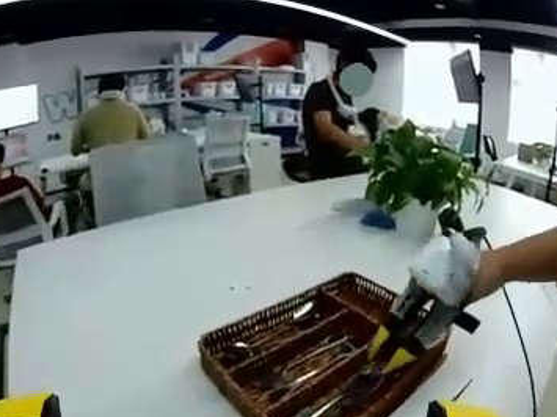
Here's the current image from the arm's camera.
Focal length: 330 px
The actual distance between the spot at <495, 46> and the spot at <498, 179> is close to 3.0 meters.
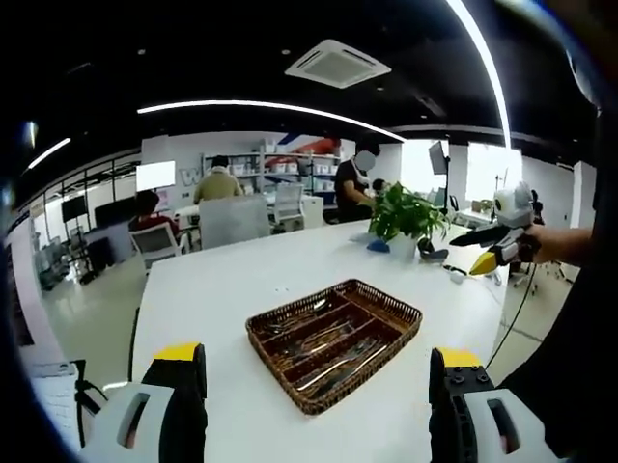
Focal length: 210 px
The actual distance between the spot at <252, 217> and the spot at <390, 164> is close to 6.0 meters.
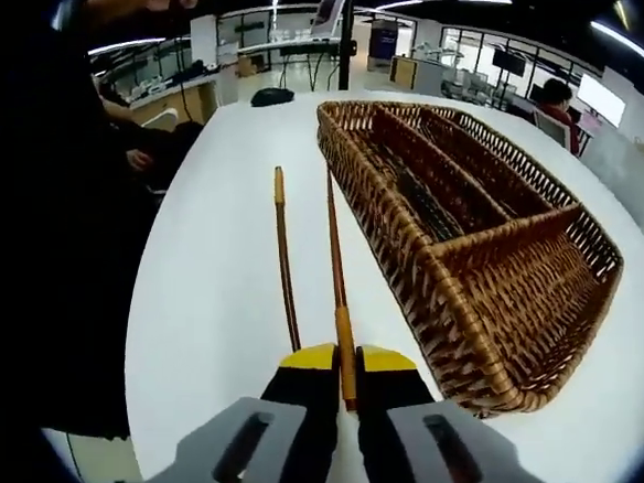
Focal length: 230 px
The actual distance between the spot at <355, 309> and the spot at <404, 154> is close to 0.2 meters.
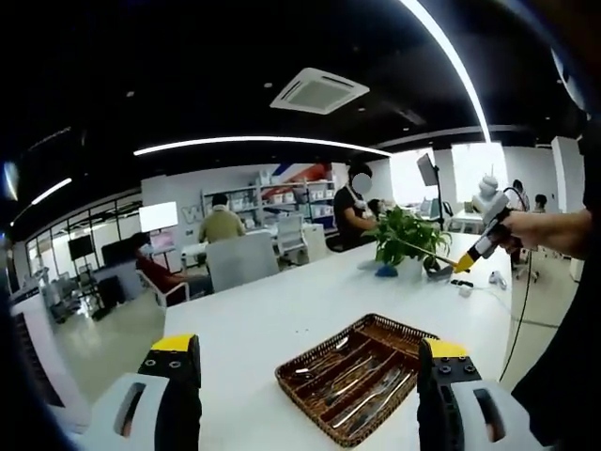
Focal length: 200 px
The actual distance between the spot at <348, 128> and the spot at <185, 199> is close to 4.6 meters.
